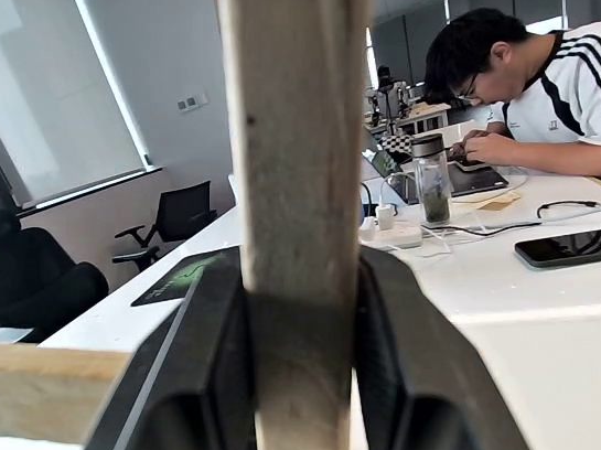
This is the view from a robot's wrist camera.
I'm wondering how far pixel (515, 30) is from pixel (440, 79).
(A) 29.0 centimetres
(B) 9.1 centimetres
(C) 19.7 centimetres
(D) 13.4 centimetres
C
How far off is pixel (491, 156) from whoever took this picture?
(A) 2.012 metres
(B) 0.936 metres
B
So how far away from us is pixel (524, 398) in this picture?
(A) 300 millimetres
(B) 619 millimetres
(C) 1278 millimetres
A
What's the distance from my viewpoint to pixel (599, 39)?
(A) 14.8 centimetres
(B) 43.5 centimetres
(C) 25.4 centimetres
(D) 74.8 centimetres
D
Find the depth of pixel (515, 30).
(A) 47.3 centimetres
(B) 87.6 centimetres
B
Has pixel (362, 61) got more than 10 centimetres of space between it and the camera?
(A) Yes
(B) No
B
